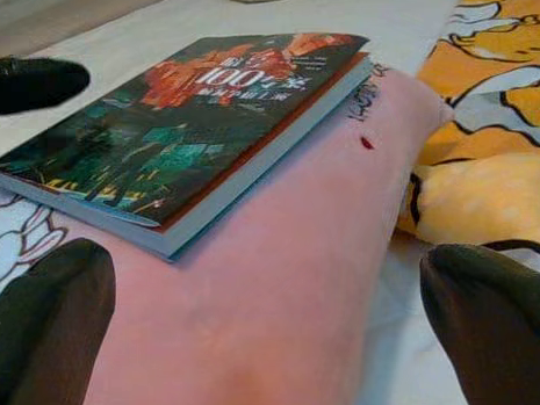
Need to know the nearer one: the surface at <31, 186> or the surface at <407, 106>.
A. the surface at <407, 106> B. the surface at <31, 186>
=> B. the surface at <31, 186>
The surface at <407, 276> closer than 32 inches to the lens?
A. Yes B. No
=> A. Yes
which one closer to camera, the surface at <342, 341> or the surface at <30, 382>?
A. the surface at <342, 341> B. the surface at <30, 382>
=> B. the surface at <30, 382>
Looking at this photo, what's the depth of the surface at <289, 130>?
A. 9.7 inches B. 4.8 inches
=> A. 9.7 inches
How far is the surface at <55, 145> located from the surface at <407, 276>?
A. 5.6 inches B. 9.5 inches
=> B. 9.5 inches
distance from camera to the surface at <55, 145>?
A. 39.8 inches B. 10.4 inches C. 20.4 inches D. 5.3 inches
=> B. 10.4 inches
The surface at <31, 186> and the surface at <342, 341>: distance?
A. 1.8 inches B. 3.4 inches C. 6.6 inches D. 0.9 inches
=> C. 6.6 inches
